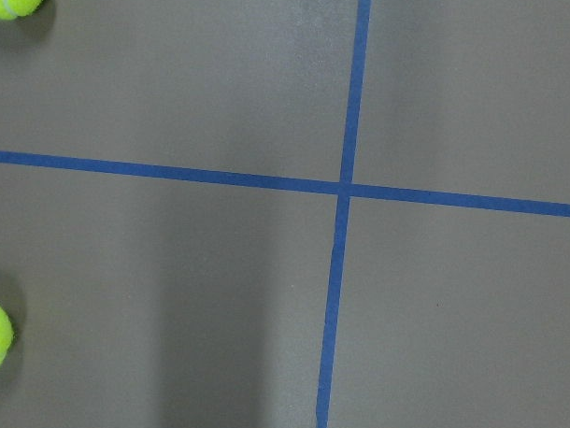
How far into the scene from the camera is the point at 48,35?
362 mm

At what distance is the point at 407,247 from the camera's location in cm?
34.8

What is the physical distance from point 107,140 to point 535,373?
0.395 m

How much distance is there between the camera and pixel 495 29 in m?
0.347

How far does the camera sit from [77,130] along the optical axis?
36.0cm

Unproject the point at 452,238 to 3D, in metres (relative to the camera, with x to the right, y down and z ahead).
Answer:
(0.134, 0.020, 0.347)

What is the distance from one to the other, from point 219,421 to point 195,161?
0.216 m

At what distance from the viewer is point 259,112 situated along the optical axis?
13.93 inches

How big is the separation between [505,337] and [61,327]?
363 mm

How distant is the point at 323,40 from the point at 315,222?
0.488 ft

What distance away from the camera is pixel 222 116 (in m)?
0.355

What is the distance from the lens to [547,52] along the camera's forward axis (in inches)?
13.59

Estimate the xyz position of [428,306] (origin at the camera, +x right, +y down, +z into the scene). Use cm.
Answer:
(11.5, 7.4, 34.7)

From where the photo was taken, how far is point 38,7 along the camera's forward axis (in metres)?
0.363

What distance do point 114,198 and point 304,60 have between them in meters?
0.194

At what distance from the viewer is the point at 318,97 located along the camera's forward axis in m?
0.352

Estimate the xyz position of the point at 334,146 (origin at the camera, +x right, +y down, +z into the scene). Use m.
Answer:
(0.040, -0.055, 0.351)

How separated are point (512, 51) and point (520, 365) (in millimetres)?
251
